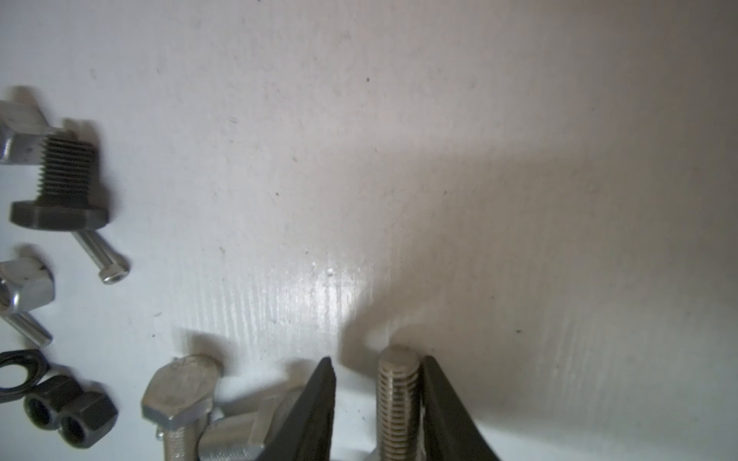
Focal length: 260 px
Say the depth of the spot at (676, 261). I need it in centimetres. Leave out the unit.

7.4

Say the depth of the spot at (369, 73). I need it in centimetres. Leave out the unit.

8.0

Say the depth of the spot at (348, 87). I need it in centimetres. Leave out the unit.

8.2

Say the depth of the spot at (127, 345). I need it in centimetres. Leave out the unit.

12.1

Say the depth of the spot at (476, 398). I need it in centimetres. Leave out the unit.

9.4

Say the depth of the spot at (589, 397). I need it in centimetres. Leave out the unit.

8.6

